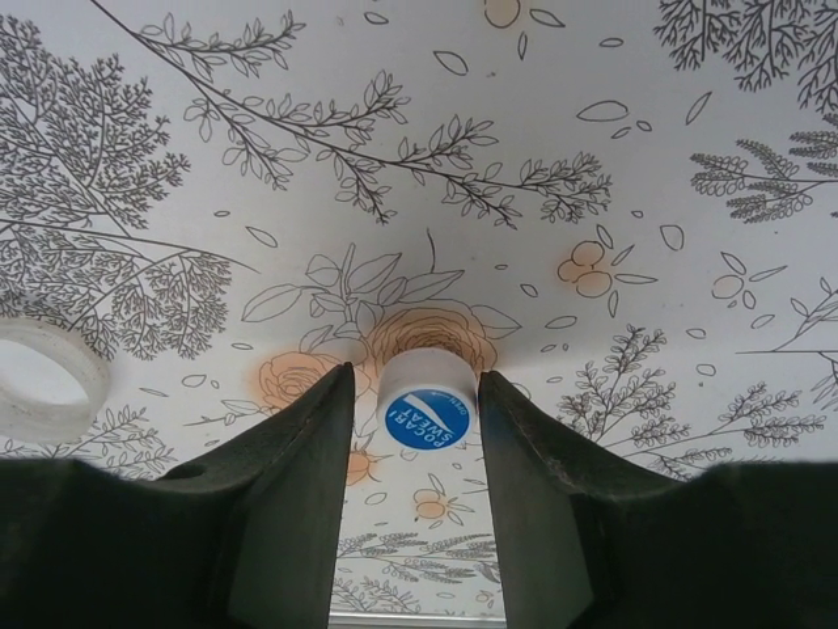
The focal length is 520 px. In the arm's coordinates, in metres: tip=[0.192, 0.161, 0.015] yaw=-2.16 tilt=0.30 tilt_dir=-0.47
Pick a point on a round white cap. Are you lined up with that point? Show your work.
Round white cap: at (428, 417)
Where the gripper would land: (415, 378)
Gap right in the image: about 0.004 m
Gap up in the image: about -0.002 m
Image right, in the arm's axes = (cos(yaw), sin(yaw)) = (cos(-2.16), sin(-2.16)) = (-0.556, -0.831)
Image up, in the arm's axes = (-sin(yaw), cos(yaw)) = (0.831, -0.556)
Move = gap right * image right + gap up * image up = 0.004 * (-0.556, -0.831) + (-0.002) * (0.831, -0.556) = (-0.004, -0.002) m
Target = tip + move = (0.192, 0.161) + (-0.004, -0.002) = (0.188, 0.159) m
Length of the move = sqrt((-0.004)^2 + (-0.002)^2) = 0.004 m
Lined up (within 0.02 m)? 0.004 < 0.02, so yes
